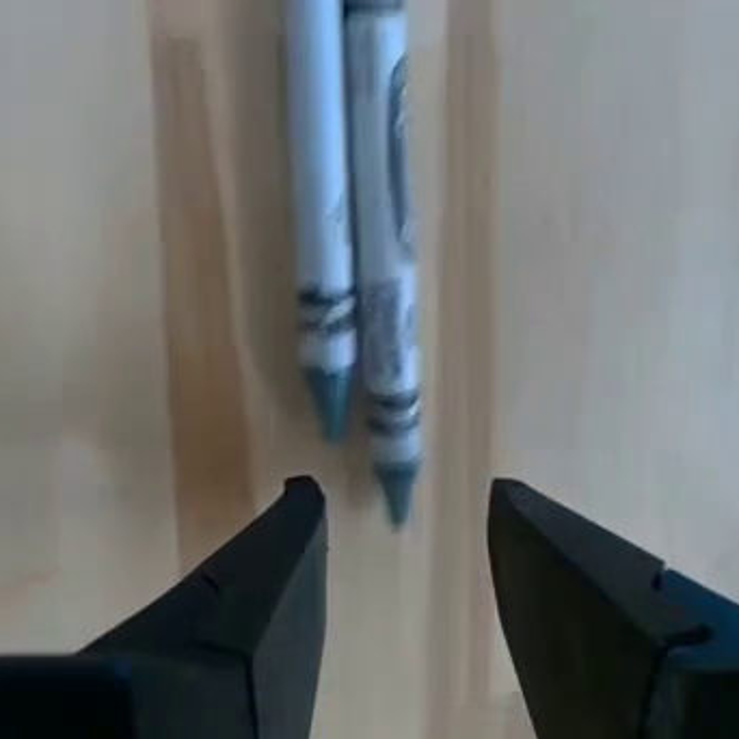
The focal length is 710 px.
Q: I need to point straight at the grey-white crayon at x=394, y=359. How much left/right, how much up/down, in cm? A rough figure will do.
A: 0 left, 2 up
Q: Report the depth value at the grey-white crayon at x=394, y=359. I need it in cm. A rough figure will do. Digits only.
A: 11
